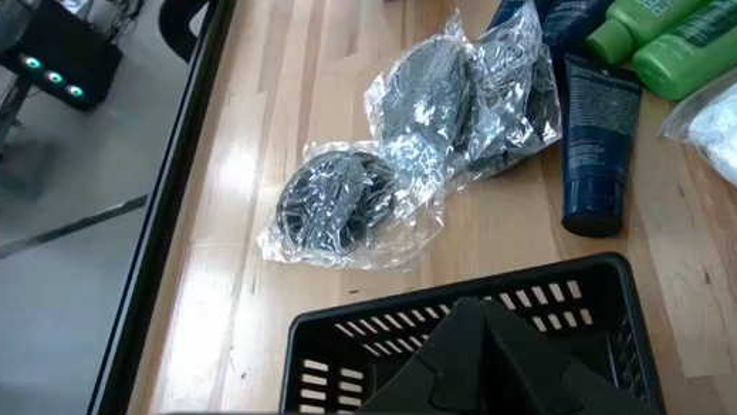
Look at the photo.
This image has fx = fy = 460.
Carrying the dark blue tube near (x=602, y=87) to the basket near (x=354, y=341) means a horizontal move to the left in the frame.
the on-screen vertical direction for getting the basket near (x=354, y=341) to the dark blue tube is up
